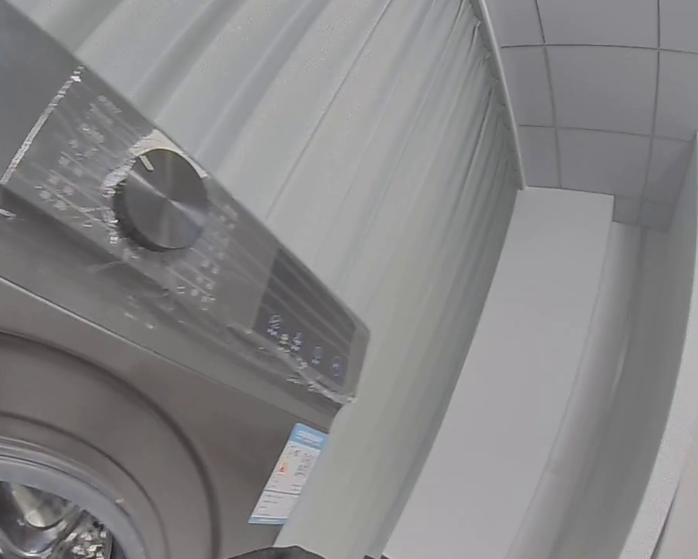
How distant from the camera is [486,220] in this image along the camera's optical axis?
2461 mm

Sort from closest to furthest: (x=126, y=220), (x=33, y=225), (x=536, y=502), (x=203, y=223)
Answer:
(x=33, y=225), (x=126, y=220), (x=203, y=223), (x=536, y=502)

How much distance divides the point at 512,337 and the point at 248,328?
2515mm

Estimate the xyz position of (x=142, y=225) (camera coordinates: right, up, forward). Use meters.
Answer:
(-0.108, 0.031, 0.197)

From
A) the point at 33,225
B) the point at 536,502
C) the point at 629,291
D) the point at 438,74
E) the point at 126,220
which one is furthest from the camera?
the point at 629,291

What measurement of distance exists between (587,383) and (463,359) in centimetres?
79.7

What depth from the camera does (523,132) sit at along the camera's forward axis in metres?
2.644

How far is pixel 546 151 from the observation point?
2.682 metres

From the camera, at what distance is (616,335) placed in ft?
7.833

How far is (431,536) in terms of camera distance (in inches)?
82.76

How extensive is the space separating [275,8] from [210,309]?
97.8 cm

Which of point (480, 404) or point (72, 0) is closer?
point (72, 0)

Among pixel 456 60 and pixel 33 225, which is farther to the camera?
pixel 456 60

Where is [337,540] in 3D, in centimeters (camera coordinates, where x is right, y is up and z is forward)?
(-2.1, -126.1, 171.3)

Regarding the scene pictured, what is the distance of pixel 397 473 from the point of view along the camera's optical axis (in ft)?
6.804

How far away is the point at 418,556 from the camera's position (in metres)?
2.066

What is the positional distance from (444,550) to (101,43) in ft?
8.763

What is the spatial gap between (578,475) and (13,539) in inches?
104.25

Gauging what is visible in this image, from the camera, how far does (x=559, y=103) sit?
2.284 m

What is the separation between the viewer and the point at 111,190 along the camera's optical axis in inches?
7.55

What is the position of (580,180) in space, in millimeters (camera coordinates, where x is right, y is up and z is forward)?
(1651, 731, 2743)

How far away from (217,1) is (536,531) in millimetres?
2780

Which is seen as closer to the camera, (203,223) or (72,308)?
(72,308)
